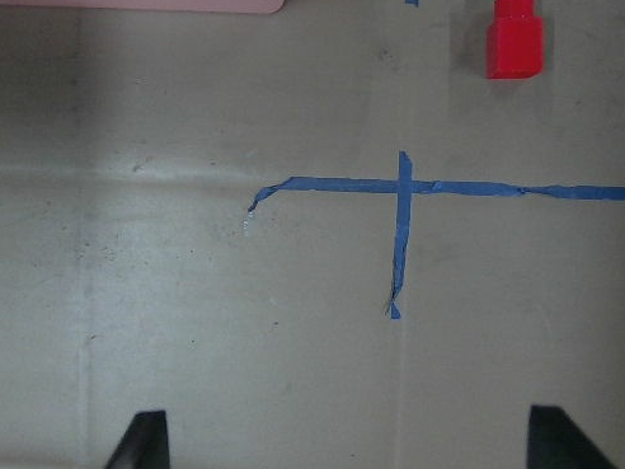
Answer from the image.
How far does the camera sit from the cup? Not visible
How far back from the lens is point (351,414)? Roughly 47.1 centimeters
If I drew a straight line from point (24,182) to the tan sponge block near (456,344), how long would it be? Not visible
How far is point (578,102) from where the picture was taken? Roughly 43.4 centimeters
